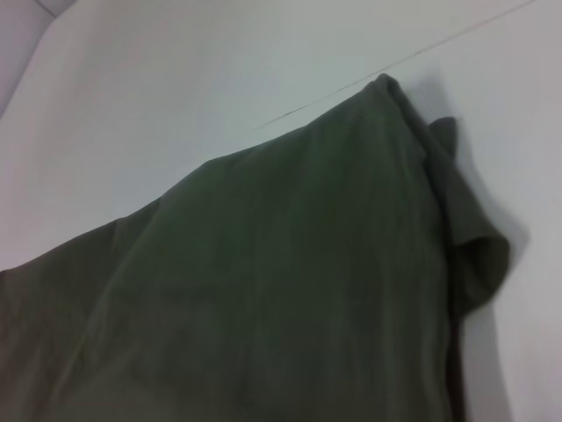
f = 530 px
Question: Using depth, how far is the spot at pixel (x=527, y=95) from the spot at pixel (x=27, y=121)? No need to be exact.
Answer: It comes to 81 centimeters.

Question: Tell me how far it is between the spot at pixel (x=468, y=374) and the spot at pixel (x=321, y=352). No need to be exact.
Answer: 8 centimeters or so.

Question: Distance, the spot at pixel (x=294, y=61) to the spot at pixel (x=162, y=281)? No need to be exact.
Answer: About 21 centimeters.

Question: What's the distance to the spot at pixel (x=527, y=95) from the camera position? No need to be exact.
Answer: Around 29 centimeters.

